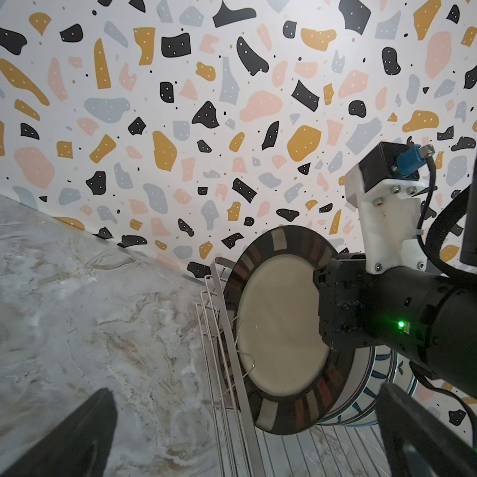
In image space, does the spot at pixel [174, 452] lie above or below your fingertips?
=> Below.
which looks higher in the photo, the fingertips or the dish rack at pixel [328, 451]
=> The fingertips.
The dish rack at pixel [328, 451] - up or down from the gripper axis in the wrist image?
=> Down.
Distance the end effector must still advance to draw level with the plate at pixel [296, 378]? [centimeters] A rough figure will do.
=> ~14 centimetres.
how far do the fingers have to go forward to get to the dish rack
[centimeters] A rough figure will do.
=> ~17 centimetres.
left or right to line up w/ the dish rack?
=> Right.
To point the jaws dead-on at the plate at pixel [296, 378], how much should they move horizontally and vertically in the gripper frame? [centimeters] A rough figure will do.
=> 6 centimetres right and 17 centimetres down.
